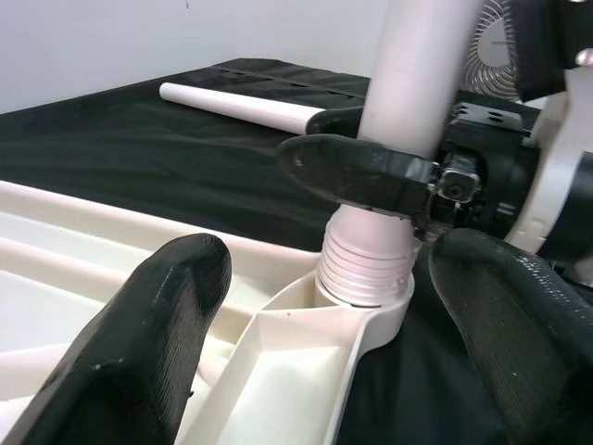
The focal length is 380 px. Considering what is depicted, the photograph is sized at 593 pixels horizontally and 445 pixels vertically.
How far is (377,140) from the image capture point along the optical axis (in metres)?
0.148

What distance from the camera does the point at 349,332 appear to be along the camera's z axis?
188mm

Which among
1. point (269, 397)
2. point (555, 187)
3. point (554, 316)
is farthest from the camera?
point (269, 397)

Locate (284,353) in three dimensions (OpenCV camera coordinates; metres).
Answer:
(-0.007, 0.066, 0.189)

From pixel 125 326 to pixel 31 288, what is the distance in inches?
8.49

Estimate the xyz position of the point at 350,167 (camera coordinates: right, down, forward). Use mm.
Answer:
(18, -19, 132)

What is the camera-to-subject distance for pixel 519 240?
0.433 ft

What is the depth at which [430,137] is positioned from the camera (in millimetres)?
143

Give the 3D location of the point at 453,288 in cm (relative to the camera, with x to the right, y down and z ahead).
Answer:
(3.7, 1.6, 9.0)

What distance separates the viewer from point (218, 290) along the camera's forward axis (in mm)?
92

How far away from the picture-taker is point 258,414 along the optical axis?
0.540 ft

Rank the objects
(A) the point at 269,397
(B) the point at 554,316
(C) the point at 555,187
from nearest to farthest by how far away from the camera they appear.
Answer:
(B) the point at 554,316, (C) the point at 555,187, (A) the point at 269,397

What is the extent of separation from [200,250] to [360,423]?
5.41 inches

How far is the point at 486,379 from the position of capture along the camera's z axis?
0.077 metres

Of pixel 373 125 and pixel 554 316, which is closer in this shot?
pixel 554 316

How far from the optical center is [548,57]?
4.31 inches

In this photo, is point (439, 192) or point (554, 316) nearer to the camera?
point (554, 316)

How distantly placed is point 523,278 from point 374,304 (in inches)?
4.76

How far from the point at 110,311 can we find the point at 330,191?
99 millimetres

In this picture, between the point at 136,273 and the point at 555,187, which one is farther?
the point at 555,187

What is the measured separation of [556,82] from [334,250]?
0.362 feet

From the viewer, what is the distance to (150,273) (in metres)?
0.071
